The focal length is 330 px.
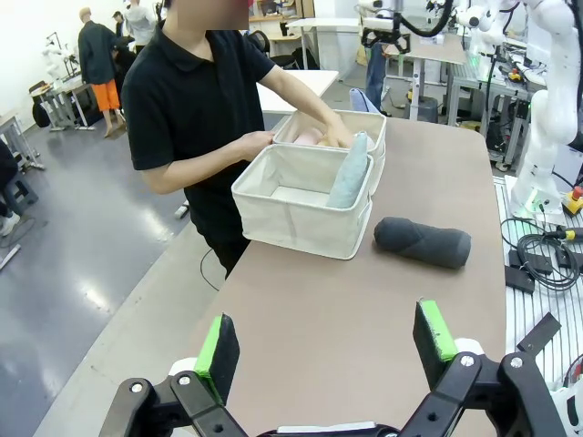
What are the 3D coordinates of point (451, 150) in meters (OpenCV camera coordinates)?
(0.539, -0.238, 0.993)

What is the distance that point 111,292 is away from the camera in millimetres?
1825

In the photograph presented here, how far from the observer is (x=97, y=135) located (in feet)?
12.008

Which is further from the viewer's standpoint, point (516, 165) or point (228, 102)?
point (516, 165)

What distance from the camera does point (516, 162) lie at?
2349 millimetres

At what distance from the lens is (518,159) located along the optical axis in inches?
91.59

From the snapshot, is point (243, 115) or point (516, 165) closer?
point (243, 115)

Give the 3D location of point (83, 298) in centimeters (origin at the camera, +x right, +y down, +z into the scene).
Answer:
(-133.2, 49.2, 180.8)

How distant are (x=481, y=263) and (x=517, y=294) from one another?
0.736 feet

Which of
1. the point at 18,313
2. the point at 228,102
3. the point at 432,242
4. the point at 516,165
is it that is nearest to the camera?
the point at 432,242

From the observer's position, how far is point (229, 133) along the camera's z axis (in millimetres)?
828

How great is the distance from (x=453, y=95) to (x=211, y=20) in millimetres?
2058

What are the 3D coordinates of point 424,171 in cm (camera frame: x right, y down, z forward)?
(40.0, -15.0, 91.9)

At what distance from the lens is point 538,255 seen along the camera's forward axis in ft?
2.596

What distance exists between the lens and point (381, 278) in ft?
2.183

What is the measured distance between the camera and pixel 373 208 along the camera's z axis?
0.823 m

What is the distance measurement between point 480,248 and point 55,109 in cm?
523.4

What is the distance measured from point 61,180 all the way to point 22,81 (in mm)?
2509

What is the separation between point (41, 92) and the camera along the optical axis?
3.536 meters

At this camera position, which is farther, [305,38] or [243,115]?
[305,38]

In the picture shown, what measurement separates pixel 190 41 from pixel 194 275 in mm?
1439

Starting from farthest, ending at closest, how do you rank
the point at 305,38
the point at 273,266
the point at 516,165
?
the point at 305,38 > the point at 516,165 > the point at 273,266

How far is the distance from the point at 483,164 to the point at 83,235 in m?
2.644
